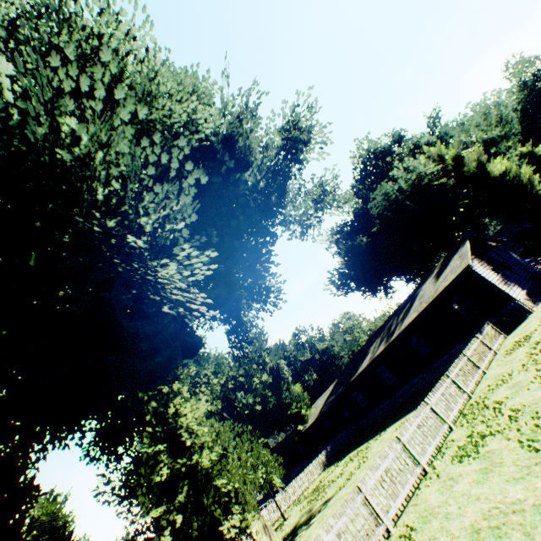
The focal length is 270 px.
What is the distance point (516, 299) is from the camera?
17.6 metres

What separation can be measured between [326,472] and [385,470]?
21.8 metres

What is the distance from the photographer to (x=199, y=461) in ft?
26.8

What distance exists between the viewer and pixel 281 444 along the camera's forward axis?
6075 cm

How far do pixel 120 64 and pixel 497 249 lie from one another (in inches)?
1262

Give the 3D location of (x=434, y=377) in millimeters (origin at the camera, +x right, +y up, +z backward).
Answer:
(15157, -9858, -24938)

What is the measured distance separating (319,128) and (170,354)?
2104 cm

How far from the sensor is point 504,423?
7.82m

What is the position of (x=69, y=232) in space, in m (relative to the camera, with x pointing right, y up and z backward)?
(-8.03, 1.50, -10.82)

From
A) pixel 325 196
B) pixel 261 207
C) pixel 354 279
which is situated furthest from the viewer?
pixel 354 279

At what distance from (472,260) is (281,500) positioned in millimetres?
26764

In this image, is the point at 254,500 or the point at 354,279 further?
the point at 354,279

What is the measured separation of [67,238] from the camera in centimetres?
1142

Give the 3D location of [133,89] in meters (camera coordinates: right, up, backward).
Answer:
(-8.27, 10.91, -16.28)

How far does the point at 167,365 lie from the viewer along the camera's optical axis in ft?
49.3

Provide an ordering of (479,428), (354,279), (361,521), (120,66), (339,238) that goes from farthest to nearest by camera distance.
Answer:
(339,238)
(354,279)
(120,66)
(479,428)
(361,521)

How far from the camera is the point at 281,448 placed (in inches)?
2311

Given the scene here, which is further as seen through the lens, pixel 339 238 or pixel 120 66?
pixel 339 238

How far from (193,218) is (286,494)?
28.0m

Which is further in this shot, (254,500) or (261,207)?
(261,207)

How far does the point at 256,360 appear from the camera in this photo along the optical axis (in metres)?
48.4

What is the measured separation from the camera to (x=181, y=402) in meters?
9.39

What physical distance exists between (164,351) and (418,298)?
20.8 metres
